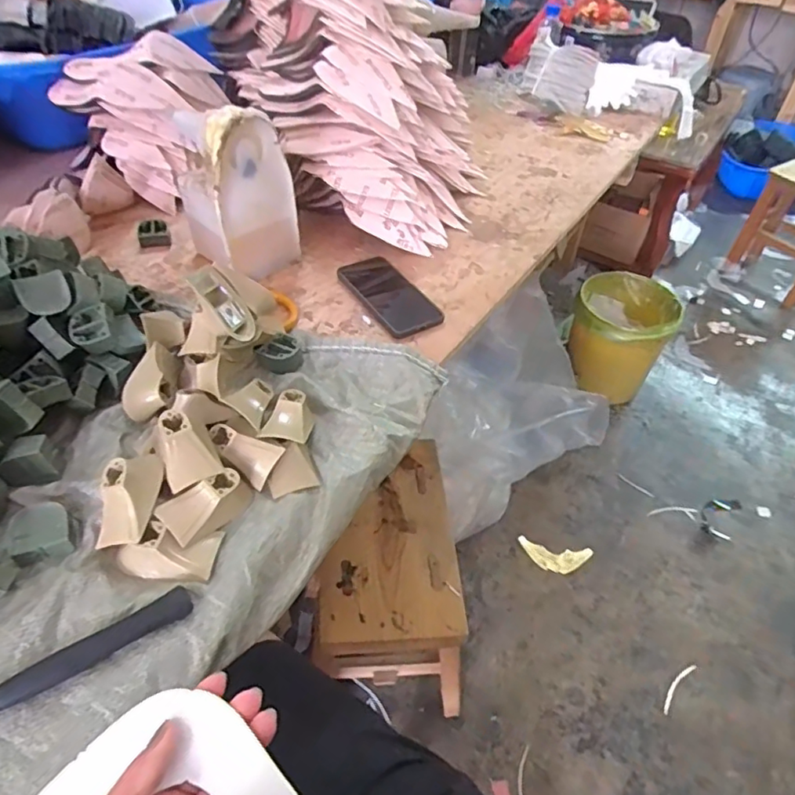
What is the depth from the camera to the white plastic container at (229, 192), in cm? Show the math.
Edge pixels: (230, 105), (254, 279)
Real span across the view: about 23.5 cm
Span in pixels = sqrt((254 - 230)^2 + (279 - 105)^2) = 176 px
Focal length: about 550 px
Distance = focal length * real span / span in pixels = 550 * 23.5 / 176 = 73.4 cm
